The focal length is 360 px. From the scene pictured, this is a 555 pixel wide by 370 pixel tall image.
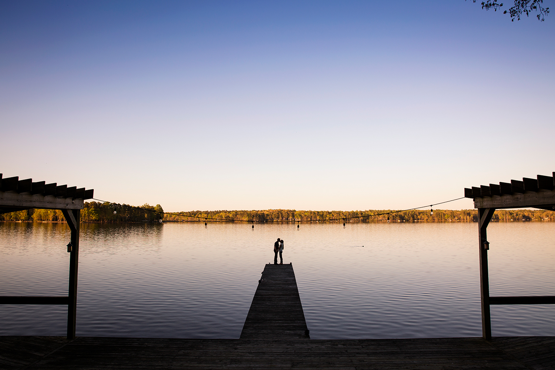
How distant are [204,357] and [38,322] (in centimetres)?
1018

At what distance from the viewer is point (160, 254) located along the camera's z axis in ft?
134

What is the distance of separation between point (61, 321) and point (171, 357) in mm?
9252

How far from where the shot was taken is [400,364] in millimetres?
7734

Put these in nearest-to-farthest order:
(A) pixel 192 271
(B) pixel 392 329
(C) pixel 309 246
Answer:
(B) pixel 392 329 < (A) pixel 192 271 < (C) pixel 309 246

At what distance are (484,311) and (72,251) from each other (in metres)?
11.5

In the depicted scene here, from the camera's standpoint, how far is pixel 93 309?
1645cm

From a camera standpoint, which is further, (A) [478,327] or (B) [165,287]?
(B) [165,287]

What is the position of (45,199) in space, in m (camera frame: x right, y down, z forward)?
(-5.63, 0.35, 8.69)

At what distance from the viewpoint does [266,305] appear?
1388cm

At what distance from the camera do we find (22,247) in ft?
143

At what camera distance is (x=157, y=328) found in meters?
13.8

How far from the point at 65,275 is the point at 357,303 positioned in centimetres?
2100

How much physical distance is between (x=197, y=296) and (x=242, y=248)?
29665mm

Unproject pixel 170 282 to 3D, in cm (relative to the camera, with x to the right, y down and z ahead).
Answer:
(-704, 643, 2352)

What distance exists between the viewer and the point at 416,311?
16.4m

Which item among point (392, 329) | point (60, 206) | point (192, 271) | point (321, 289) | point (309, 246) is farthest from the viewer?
point (309, 246)

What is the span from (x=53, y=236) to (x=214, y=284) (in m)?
53.3

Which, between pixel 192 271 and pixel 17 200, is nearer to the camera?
pixel 17 200

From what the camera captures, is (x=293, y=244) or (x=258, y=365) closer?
(x=258, y=365)

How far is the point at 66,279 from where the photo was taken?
24219 millimetres

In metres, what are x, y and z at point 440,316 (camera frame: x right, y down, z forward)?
(7.05, 5.70, 15.48)

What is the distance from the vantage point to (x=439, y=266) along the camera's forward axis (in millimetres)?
31594
